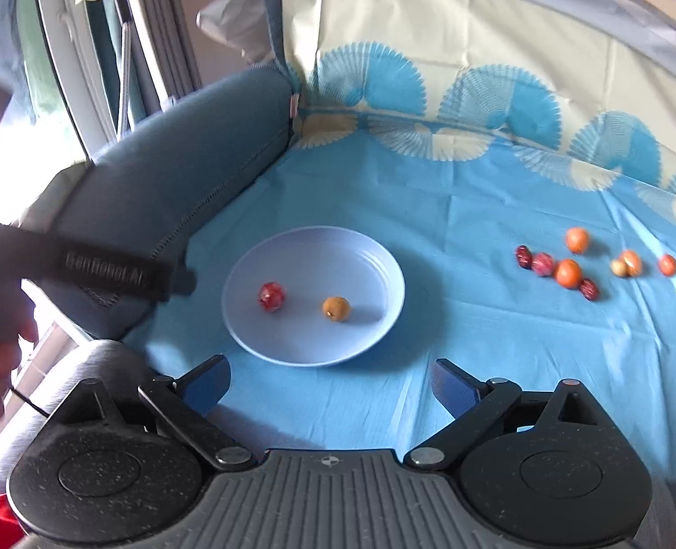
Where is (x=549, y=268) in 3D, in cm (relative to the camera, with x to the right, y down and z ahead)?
(26.4, -1.0, 34.9)

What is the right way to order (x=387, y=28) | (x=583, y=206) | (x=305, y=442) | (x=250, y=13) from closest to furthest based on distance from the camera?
(x=305, y=442)
(x=583, y=206)
(x=387, y=28)
(x=250, y=13)

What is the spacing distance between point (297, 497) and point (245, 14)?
0.86 m

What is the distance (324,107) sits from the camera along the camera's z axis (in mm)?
662

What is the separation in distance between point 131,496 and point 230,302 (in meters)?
0.31

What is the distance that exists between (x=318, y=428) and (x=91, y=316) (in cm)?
27.2

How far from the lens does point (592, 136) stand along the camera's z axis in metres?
0.49

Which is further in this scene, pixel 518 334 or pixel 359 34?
pixel 359 34

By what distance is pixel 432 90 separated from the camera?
569 mm

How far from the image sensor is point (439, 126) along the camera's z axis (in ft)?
2.00

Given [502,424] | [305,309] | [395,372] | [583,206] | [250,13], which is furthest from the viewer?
[250,13]

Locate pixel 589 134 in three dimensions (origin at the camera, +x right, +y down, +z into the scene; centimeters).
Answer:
(52.1, -29.4, 48.7)

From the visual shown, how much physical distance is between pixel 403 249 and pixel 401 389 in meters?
0.19

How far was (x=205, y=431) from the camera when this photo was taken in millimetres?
64

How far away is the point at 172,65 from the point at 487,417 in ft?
3.70

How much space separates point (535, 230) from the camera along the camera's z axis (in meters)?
0.42

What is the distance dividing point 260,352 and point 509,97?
2.082 ft

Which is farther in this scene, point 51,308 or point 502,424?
point 51,308

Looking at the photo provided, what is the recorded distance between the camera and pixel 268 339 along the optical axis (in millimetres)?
322

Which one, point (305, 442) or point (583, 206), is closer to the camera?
point (305, 442)

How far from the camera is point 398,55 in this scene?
21.52 inches

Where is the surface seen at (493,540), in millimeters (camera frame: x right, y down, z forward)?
(24, 40, 33)

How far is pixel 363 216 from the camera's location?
0.47m
